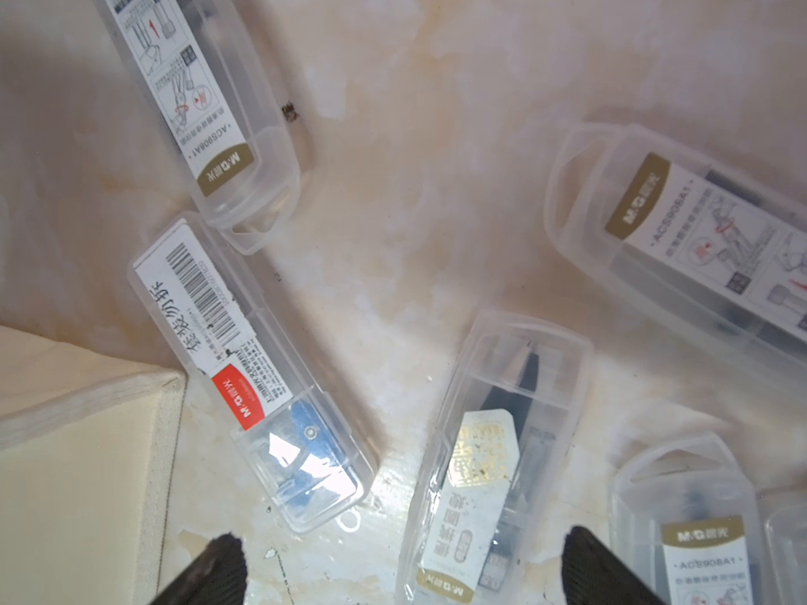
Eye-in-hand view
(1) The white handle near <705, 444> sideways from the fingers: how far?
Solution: right: 10.7 cm
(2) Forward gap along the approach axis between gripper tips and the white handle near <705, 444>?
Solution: approx. 4.7 cm
